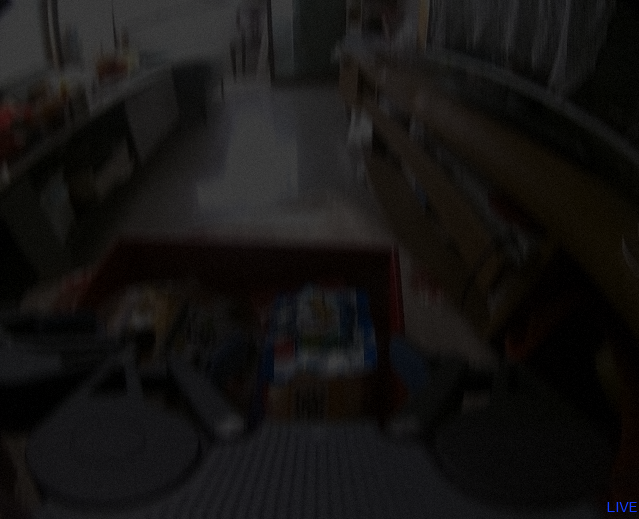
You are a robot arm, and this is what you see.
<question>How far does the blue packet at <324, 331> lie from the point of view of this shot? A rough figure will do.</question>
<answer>Approx. 17 cm.</answer>
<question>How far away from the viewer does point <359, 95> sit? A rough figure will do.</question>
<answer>Approx. 107 cm.</answer>
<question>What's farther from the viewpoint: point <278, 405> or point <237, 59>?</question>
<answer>Point <237, 59>.</answer>
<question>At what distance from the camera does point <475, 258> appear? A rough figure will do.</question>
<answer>Approx. 32 cm.</answer>
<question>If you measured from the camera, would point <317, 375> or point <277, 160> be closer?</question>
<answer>Point <317, 375>.</answer>
